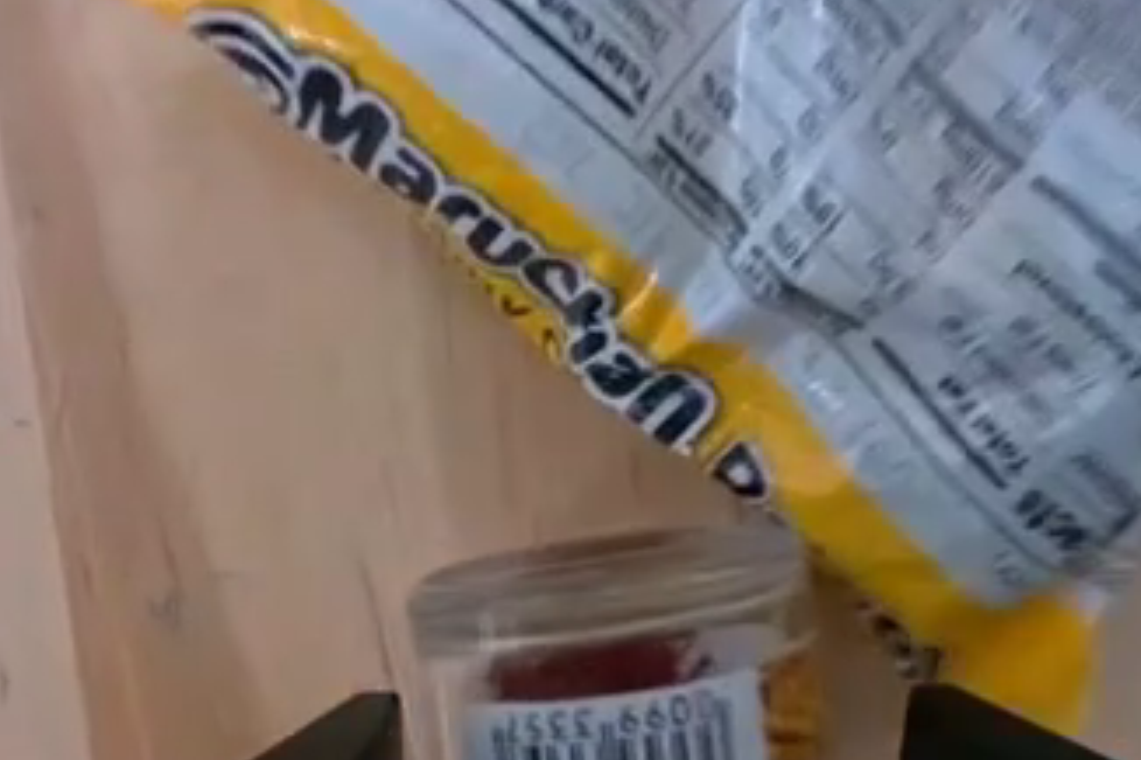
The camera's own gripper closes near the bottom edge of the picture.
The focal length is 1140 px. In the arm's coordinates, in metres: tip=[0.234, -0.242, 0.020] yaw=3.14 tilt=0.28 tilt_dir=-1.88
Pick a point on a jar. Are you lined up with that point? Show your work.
Jar: at (621, 705)
Spot straight below the gripper: (660, 734)
Error right in the picture: about -0.005 m
Error up in the picture: about 0.005 m
Picture right, in the arm's axes = (cos(yaw), sin(yaw)) = (cos(3.14), sin(3.14)) = (-1.000, 0.002)
Picture up, in the arm's axes = (-sin(yaw), cos(yaw)) = (-0.002, -1.000)
Move = error right * picture right + error up * picture up = -0.005 * (-1.000, 0.002) + 0.005 * (-0.002, -1.000) = (0.005, -0.005) m
Target = tip + move = (0.234, -0.242) + (0.005, -0.005) = (0.239, -0.247) m
Length of the move = sqrt(0.005^2 + (-0.005)^2) = 0.007 m
Lined up (within 0.02 m)? 0.007 < 0.02, so yes
